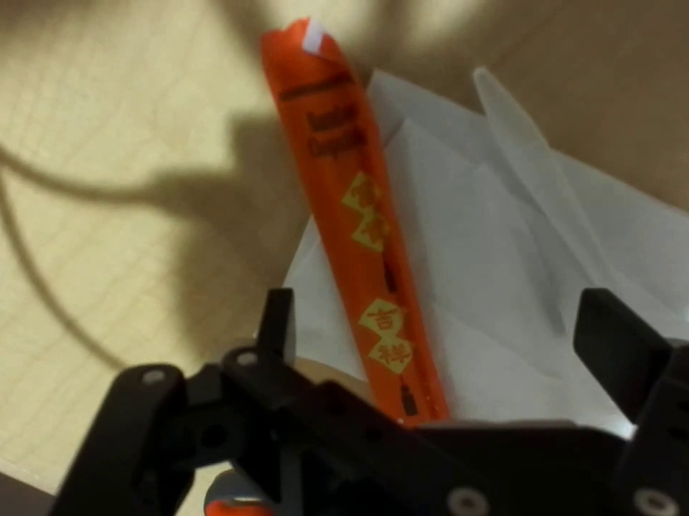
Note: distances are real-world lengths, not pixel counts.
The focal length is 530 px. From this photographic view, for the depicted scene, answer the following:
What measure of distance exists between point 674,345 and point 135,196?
0.159m

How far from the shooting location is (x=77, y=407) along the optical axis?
0.727 feet

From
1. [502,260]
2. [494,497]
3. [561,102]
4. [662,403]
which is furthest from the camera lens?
[502,260]

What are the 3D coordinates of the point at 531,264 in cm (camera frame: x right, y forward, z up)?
(6.0, 17.0, -0.2)

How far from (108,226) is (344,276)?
82 mm

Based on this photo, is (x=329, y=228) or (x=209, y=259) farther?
(x=209, y=259)

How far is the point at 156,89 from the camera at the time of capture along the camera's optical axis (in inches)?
5.97

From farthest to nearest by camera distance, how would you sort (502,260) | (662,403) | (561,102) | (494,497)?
(502,260), (561,102), (662,403), (494,497)

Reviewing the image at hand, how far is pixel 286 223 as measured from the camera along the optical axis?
0.563 feet

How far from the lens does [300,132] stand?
147 millimetres

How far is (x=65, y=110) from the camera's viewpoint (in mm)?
156

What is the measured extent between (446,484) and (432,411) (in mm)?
119

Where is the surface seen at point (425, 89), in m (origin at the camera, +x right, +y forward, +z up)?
(0.023, 0.147, 0.047)

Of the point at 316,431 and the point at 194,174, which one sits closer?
the point at 316,431

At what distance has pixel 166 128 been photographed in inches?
6.20

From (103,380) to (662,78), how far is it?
0.219 meters

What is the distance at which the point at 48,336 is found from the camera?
0.202m

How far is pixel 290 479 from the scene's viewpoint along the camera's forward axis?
97 millimetres

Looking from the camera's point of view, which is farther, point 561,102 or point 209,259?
point 209,259

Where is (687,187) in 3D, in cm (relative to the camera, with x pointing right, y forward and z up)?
(10.2, 15.7, 2.1)

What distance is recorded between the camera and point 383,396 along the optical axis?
18.3 cm
